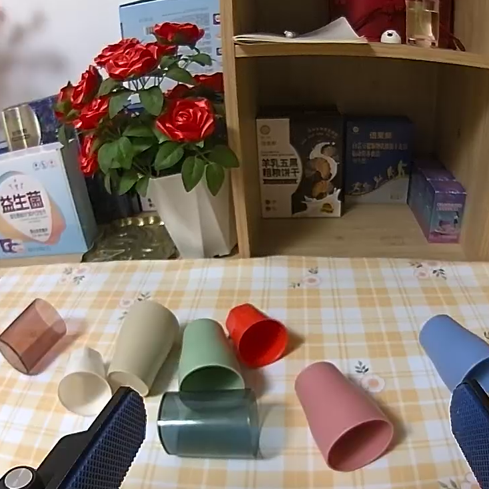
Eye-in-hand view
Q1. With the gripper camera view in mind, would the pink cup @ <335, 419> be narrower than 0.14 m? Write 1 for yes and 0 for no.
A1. 1

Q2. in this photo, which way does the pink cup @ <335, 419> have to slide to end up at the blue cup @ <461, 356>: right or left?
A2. right

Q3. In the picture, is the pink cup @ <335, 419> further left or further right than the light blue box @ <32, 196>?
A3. right

